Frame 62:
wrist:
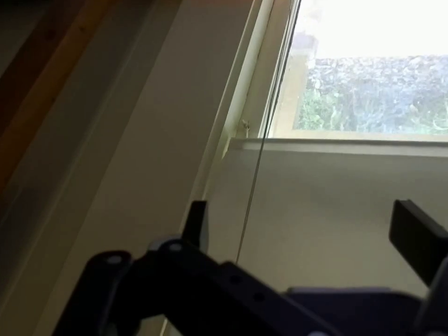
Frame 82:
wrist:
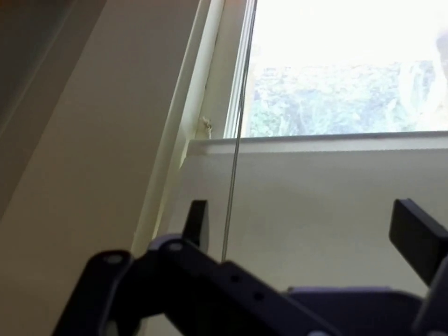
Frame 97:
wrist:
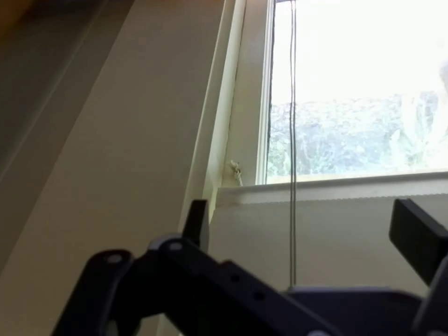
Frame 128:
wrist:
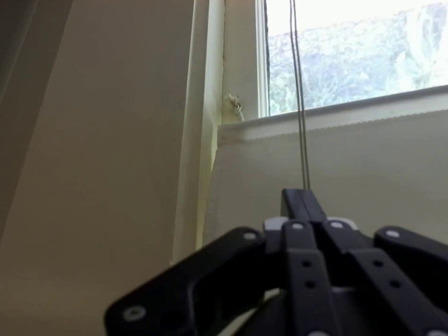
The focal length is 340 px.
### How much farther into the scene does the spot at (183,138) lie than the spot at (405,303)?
0.183 m behind.

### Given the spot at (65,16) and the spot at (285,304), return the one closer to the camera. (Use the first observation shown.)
The spot at (285,304), by the look of it.

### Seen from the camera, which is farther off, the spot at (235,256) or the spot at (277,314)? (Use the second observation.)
The more distant is the spot at (235,256).

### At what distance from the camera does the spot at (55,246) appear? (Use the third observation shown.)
About 0.289 m from the camera.

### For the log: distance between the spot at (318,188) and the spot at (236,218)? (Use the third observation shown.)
Looks like 0.074 m.

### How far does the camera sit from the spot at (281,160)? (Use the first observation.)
That's 0.445 m.

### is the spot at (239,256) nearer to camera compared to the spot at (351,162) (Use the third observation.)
yep

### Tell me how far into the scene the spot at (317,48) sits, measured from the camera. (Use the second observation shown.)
Maybe 0.509 m.

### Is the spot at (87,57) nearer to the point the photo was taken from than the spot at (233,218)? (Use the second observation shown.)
nope

